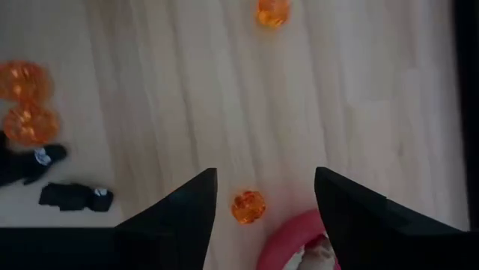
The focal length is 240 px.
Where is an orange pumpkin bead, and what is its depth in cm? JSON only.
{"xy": [24, 77], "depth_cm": 13.3}
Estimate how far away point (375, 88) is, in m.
0.188
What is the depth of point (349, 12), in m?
0.180
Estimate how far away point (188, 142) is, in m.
0.158
